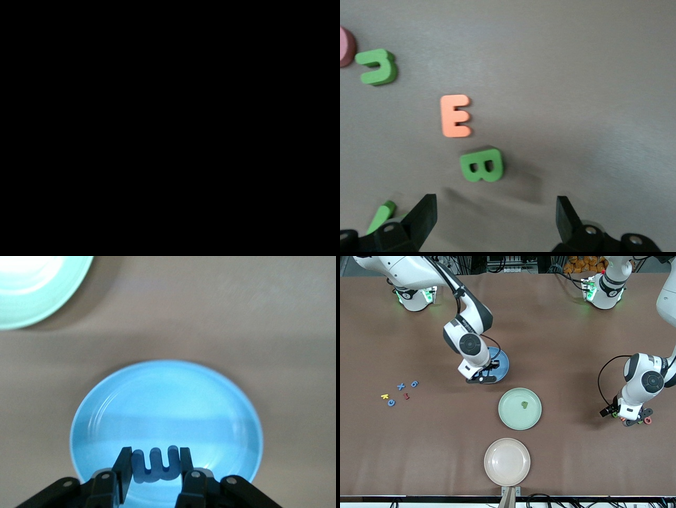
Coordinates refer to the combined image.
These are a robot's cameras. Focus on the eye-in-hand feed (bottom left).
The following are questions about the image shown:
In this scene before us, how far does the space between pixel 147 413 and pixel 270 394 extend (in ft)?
0.442

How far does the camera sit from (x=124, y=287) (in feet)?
0.622

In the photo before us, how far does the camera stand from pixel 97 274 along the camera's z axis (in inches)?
7.35

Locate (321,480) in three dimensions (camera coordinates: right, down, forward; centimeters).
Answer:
(18.9, 12.2, 25.0)

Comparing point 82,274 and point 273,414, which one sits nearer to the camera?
point 82,274

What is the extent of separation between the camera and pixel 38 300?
0.616 feet

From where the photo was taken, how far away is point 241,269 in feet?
0.598

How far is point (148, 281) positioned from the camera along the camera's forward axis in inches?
7.39

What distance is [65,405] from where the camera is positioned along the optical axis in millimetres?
228

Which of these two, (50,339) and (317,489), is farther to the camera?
(317,489)

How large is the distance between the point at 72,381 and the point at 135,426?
8.5 centimetres

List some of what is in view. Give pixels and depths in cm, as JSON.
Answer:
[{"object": "blue plate", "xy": [168, 408], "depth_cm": 21.8}, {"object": "blue letter", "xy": [154, 465], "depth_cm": 14.7}]

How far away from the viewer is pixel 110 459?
23.7cm

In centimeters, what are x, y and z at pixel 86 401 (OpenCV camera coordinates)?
(-8.2, 1.8, 19.9)

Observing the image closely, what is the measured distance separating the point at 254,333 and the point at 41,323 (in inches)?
8.36

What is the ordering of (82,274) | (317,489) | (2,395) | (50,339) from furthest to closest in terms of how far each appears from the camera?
(317,489), (2,395), (50,339), (82,274)

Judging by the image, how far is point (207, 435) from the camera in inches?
8.92

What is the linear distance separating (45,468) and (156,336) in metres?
0.219
